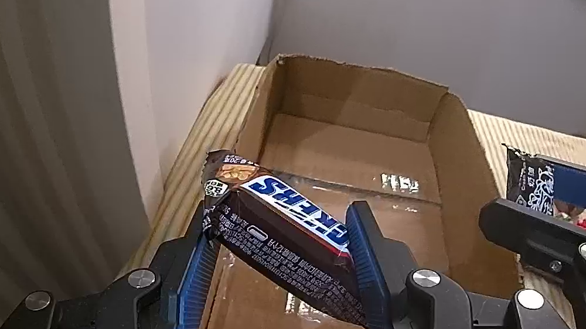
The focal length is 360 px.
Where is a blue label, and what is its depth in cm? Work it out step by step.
Location: (269, 188)
Endpoints: (254, 179), (348, 241)
Apparent size = sqrt((348 - 254)**2 + (241 - 179)**2) = 113 px
True size ~ 3.4 cm
Distance = focal length * true size / apparent size = 360 * 3.4 / 113 = 10.8 cm
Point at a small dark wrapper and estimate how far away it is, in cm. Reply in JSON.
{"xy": [253, 212], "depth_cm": 9.9}
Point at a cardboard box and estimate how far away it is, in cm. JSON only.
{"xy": [347, 133], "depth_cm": 32.1}
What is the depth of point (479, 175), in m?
0.221
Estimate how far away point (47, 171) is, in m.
0.208
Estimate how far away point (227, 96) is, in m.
0.358
